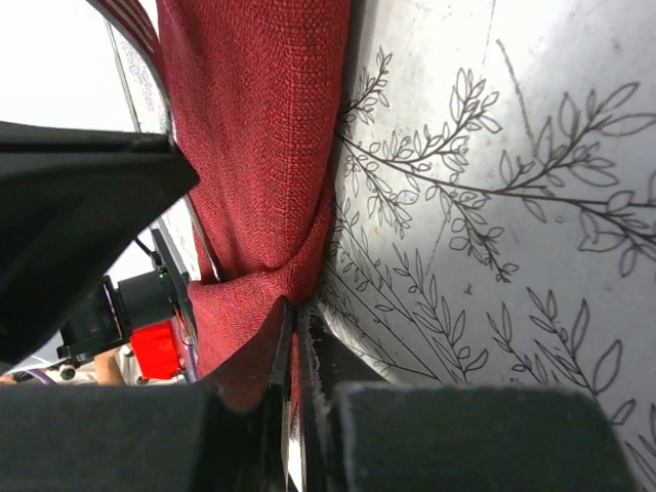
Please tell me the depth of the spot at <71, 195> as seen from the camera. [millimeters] 115 millimeters.
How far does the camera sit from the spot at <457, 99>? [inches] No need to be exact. 3 inches.
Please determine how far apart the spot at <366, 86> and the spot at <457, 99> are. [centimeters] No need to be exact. 3 centimeters.
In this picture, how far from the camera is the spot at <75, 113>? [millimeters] 639 millimeters.
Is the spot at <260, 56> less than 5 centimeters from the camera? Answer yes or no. No.
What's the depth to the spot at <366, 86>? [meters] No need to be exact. 0.10 meters.
